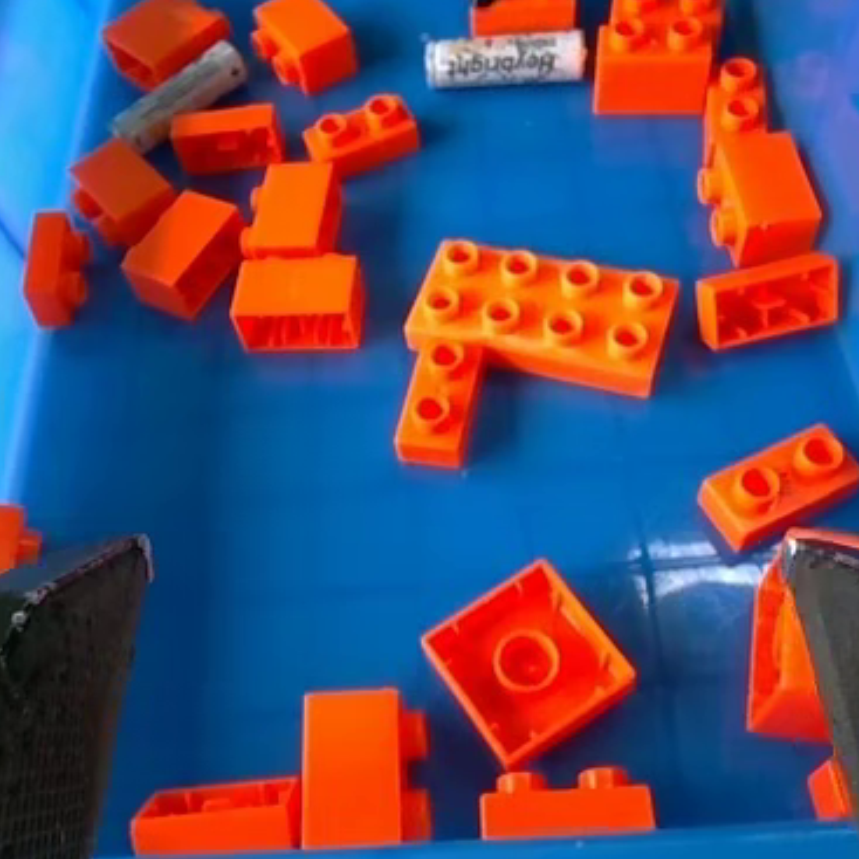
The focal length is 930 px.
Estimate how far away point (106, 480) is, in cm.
21.7
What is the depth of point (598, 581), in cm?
19.0
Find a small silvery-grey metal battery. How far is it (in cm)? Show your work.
Pixel: (516, 59)
Endpoints: (427, 65), (586, 55)
Size in pixels = sqrt((586 - 427)^2 + (65 - 55)^2) = 159 px
Real size: about 4.4 cm
Distance = focal length * real size / size in pixels = 930 * 4.4 / 159 = 25.7 cm
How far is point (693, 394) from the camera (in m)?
0.208
